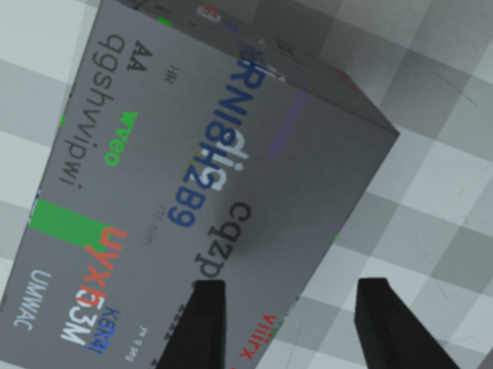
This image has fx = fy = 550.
fingertip move to the box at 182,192 ... Left: 3 cm, then up: 2 cm, then forward: 2 cm
axial distance tip to the spot at 300,123 ... 2 cm
the spot at 253,75 offset left or right of the gripper ... Left: 1 cm
the spot at 253,75 depth (from camera) ... 13 cm
